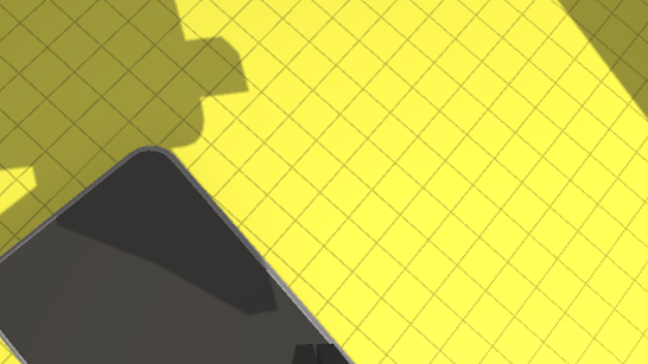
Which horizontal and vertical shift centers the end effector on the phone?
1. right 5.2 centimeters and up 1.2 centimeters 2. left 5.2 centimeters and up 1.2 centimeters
2.
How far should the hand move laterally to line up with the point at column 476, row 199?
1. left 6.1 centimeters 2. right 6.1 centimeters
2.
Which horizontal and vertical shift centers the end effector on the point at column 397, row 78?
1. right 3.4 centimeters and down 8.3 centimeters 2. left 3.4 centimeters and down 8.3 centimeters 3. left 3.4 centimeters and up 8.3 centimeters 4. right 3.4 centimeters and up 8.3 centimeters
4.
